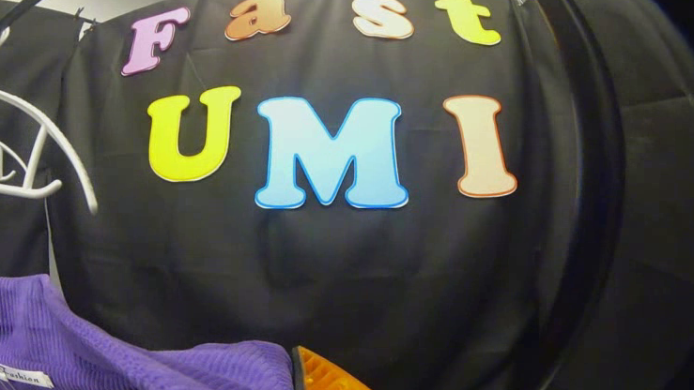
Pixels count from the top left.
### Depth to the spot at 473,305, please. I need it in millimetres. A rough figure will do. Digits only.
703

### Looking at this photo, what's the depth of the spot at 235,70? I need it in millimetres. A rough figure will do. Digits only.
802

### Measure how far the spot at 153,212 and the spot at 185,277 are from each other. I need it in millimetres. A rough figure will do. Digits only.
245

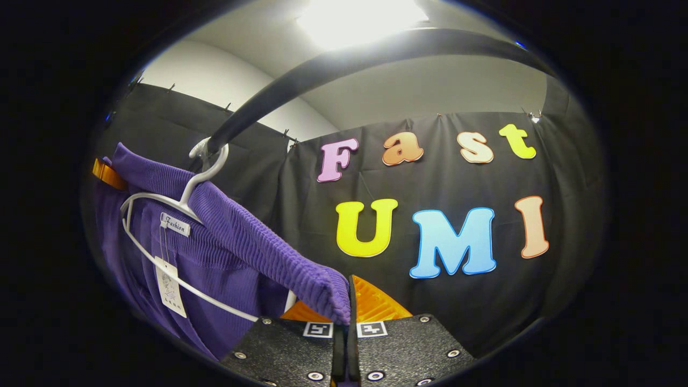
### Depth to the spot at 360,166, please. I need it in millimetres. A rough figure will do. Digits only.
1018

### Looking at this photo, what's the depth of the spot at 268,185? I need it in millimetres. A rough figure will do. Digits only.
1328

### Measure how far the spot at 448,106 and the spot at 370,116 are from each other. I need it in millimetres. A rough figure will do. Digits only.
1510

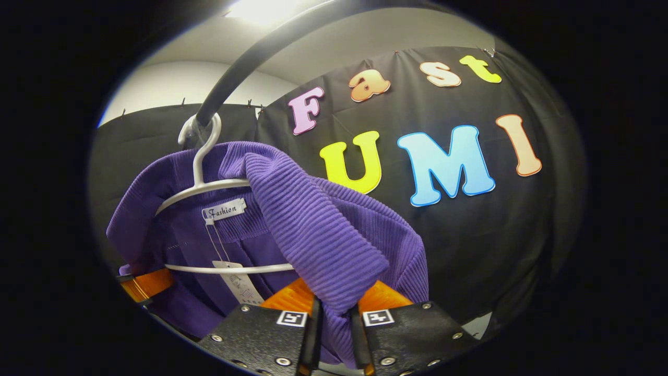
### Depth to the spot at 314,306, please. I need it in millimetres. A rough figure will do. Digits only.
84

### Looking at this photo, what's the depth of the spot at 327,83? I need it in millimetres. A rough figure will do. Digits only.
896

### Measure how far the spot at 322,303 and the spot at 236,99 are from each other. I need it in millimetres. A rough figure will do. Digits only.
2311

